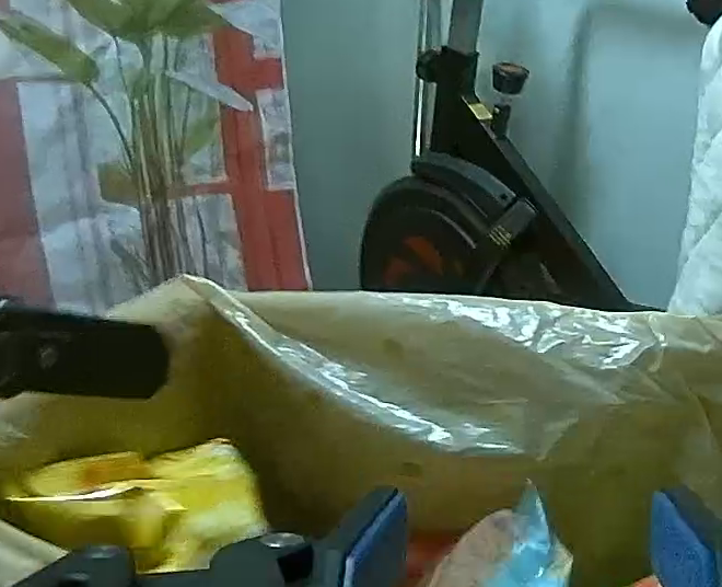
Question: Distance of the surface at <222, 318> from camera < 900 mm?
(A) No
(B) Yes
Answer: B

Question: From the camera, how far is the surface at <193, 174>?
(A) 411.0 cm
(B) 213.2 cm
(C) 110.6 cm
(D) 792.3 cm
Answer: C

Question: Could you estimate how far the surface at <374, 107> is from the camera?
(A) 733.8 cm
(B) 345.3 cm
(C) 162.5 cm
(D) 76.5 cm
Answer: C

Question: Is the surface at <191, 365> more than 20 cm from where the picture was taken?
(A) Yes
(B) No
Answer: A

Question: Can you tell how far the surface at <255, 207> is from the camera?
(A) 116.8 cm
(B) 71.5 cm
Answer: A

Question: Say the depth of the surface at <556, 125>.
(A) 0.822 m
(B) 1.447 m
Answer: B

